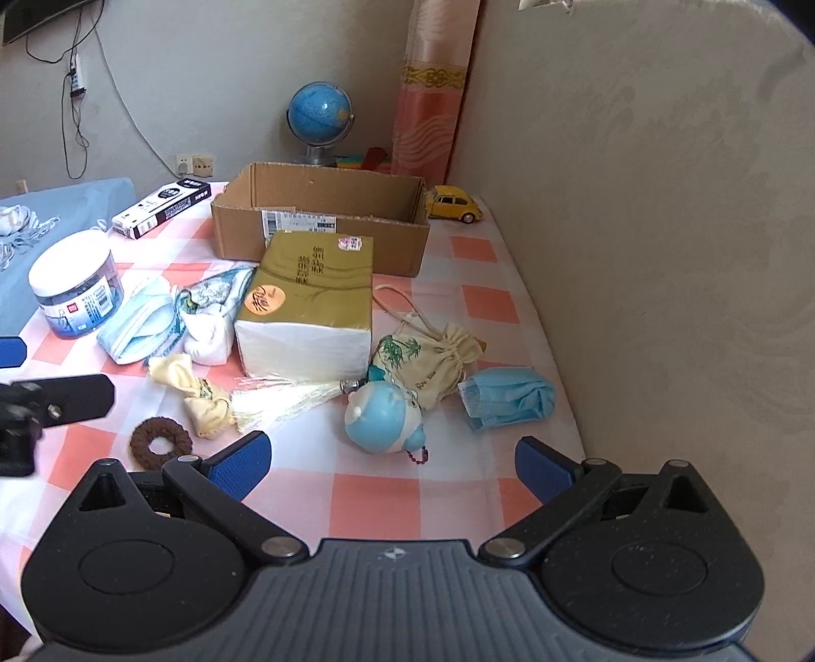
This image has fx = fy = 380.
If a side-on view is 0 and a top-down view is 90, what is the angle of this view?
42°

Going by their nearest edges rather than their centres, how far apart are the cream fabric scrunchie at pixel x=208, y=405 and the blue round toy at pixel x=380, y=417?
7.7 cm

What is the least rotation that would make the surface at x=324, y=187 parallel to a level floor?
85°

